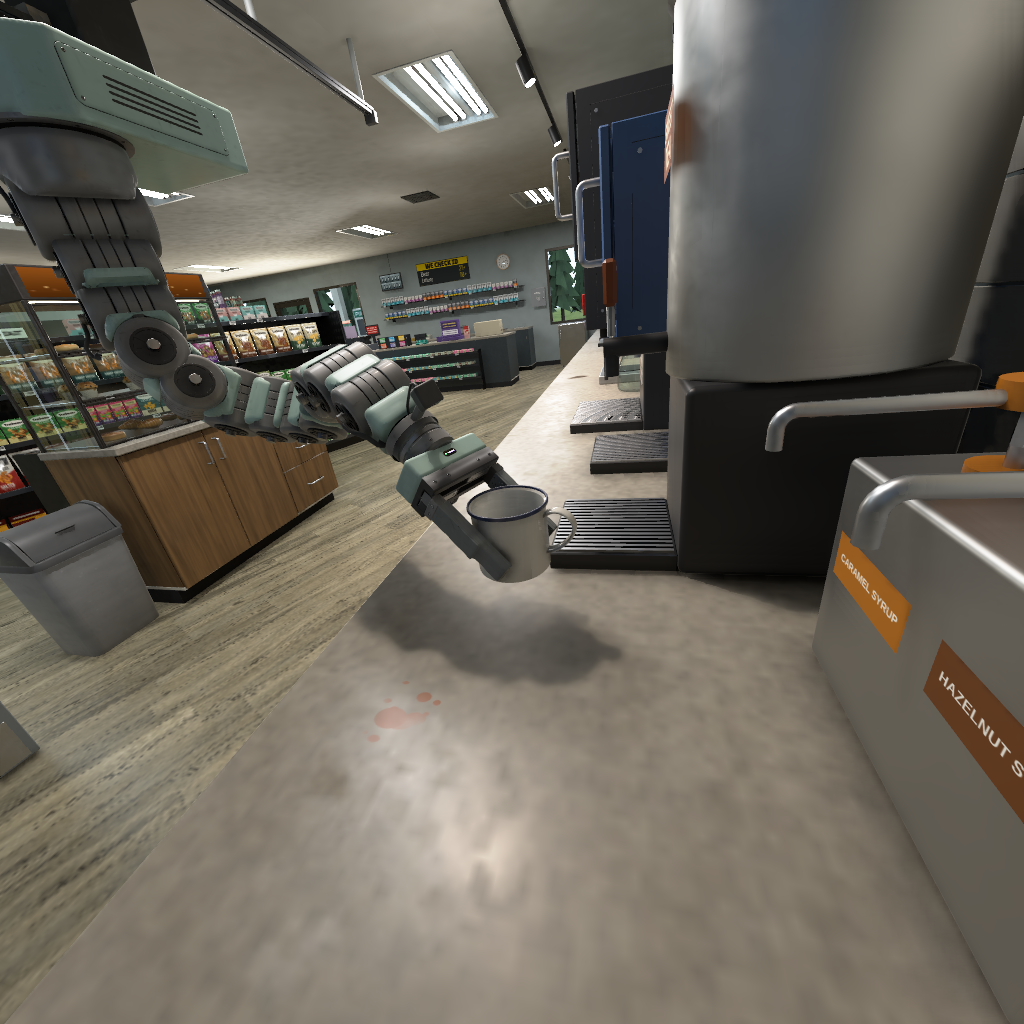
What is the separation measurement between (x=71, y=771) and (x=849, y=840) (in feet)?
7.159

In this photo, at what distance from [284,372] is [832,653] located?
5.183 metres

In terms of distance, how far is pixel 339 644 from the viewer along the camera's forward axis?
0.523 m

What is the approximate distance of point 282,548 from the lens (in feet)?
9.322

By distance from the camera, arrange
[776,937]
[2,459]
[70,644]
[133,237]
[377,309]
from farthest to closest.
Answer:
[377,309]
[2,459]
[70,644]
[133,237]
[776,937]

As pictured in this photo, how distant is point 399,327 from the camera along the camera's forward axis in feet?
33.980

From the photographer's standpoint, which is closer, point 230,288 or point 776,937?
point 776,937

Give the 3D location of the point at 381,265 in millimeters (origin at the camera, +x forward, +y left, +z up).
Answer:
(9834, 2974, 5618)

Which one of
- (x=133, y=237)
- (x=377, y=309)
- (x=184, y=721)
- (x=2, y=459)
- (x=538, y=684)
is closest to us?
(x=538, y=684)

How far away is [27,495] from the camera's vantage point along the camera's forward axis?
3492 mm

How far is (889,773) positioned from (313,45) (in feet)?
12.710

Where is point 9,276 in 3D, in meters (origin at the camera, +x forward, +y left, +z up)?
(1.693, 1.972, 0.924)

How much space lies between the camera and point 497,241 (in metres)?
9.089

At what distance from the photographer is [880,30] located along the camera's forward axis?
31.5 cm

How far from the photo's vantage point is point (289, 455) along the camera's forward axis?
299.7cm

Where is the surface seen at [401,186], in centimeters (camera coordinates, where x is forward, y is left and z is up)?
(520.1, 133.2, 392.3)

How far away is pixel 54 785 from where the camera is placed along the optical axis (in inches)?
55.87

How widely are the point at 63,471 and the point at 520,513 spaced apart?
273.8 cm

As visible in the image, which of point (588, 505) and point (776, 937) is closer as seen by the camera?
point (776, 937)

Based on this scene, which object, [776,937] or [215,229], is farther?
[215,229]

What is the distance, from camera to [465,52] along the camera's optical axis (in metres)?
2.748

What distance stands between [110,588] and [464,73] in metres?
3.841

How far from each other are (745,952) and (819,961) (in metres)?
0.037
